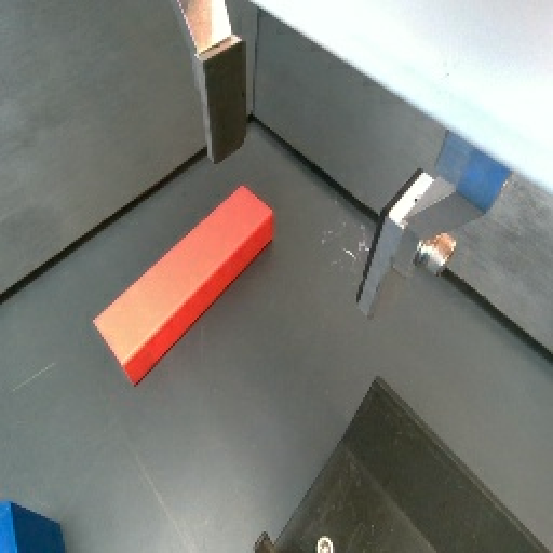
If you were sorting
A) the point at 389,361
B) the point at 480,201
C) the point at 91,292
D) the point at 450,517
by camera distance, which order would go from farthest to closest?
the point at 91,292
the point at 389,361
the point at 450,517
the point at 480,201

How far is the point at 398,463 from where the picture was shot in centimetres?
20.1

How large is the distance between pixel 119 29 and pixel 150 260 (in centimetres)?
16.5

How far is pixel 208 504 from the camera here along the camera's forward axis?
209mm

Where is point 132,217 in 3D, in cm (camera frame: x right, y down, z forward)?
(-13.1, -4.5, 32.3)

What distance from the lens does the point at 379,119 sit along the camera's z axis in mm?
317

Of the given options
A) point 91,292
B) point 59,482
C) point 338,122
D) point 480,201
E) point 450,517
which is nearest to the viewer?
point 480,201

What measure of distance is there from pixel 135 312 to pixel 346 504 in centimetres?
17.2

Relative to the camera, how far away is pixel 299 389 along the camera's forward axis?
24.4 cm

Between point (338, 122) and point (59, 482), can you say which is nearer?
point (59, 482)

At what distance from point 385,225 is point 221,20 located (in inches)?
3.27

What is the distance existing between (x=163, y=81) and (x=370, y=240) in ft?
0.768

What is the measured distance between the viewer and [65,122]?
291mm

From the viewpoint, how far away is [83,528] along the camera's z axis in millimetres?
202

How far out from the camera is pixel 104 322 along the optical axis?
239mm

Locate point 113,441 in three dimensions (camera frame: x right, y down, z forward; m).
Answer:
(-0.105, 0.082, 0.226)

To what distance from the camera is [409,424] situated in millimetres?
198

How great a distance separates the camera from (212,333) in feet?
0.871

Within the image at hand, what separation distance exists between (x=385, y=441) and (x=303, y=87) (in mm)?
276

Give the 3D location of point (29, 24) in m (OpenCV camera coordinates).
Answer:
(-0.197, -0.156, 0.275)

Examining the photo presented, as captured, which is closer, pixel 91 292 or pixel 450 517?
pixel 450 517

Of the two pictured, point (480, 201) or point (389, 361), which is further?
point (389, 361)

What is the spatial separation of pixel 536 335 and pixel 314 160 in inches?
8.74
